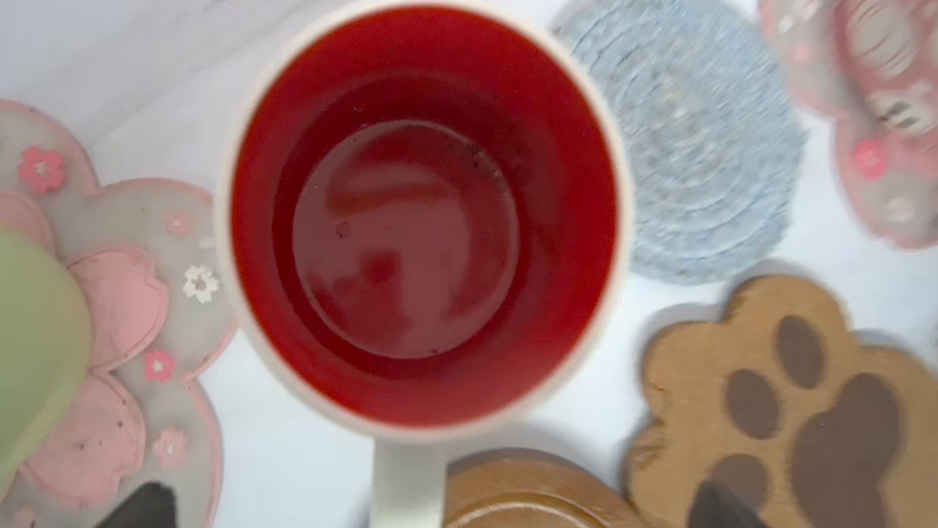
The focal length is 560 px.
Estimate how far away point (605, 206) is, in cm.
12.3
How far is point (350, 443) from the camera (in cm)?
18.6
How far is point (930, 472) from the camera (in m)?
0.20
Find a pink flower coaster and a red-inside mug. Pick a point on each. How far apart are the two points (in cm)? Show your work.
Pink flower coaster: pixel (129, 233), depth ≈ 18.4 cm
Red-inside mug: pixel (426, 203), depth ≈ 19.1 cm
Gap across the image ≈ 9.8 cm
Depth gap = 19.1 - 18.4 = 0.7 cm
Distance = sqrt(gap across the image^2 + depth gap^2) = sqrt(9.8^2 + 0.7^2) = 9.8 cm
